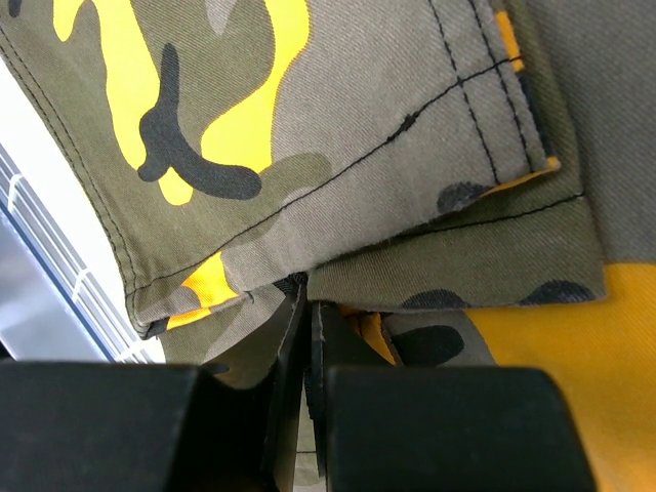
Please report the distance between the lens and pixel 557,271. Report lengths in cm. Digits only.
8.5
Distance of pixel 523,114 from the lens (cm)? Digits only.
7.6
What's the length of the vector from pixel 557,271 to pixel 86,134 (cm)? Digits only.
19.4
